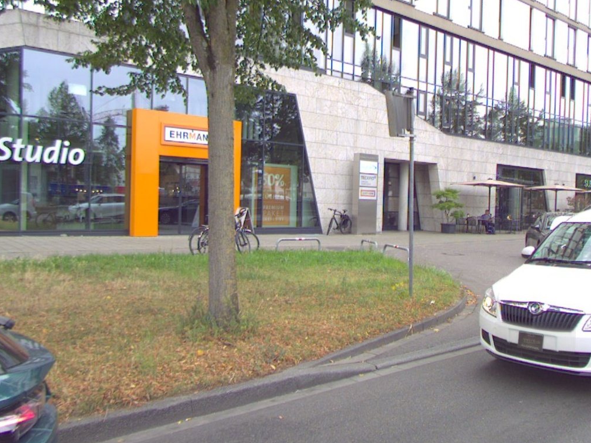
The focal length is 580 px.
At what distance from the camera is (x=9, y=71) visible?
24786 millimetres

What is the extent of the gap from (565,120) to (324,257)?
99.5 feet

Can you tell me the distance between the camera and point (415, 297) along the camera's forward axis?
329 inches

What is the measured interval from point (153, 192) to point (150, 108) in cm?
261

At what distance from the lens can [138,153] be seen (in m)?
18.8

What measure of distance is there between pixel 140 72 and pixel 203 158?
12.1 metres

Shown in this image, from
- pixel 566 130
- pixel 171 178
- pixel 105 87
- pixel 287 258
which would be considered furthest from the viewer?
pixel 171 178

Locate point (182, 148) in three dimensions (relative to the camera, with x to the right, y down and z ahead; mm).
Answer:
(-3789, -2382, 19685)

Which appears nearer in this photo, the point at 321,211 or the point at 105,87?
the point at 105,87

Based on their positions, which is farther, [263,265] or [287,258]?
[287,258]

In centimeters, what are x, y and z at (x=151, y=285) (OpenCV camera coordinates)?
(-222, 96, 907)

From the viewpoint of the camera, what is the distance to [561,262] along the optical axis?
5528 mm

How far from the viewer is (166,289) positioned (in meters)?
8.57

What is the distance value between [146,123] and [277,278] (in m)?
10.8

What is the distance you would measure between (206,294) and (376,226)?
1953 centimetres

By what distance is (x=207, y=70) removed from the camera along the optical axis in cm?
610

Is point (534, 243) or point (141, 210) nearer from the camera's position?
point (534, 243)

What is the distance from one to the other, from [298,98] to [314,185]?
3.48m

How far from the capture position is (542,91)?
124 ft

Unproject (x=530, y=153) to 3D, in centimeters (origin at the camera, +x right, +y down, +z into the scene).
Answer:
(1423, -395, 3449)

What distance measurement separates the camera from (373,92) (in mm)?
25903

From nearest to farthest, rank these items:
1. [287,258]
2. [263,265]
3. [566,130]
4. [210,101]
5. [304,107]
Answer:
[210,101], [263,265], [287,258], [304,107], [566,130]

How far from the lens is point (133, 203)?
18.9m
